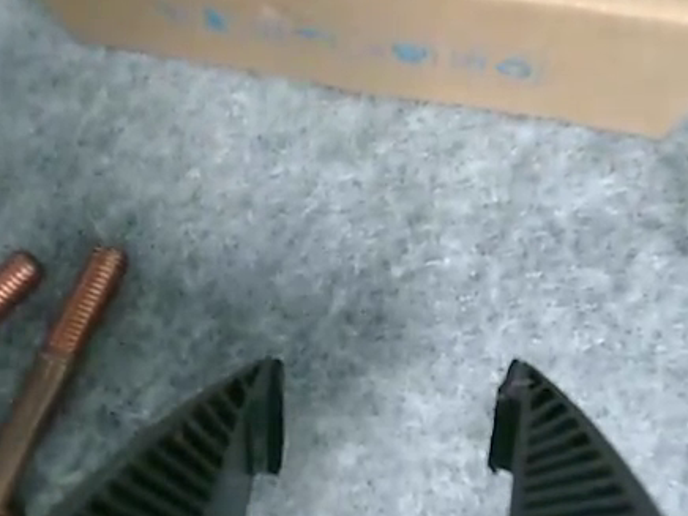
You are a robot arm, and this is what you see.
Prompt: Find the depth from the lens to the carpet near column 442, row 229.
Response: ~0.171 m.

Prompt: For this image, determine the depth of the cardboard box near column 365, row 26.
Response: ~0.146 m.

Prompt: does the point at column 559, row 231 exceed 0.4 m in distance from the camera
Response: No.

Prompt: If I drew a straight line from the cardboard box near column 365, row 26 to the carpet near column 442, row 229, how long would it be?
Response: ~0.052 m.

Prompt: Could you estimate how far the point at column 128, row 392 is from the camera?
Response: ~0.169 m.

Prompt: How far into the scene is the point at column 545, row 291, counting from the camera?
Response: ~0.166 m.

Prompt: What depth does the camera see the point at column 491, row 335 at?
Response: ~0.165 m.

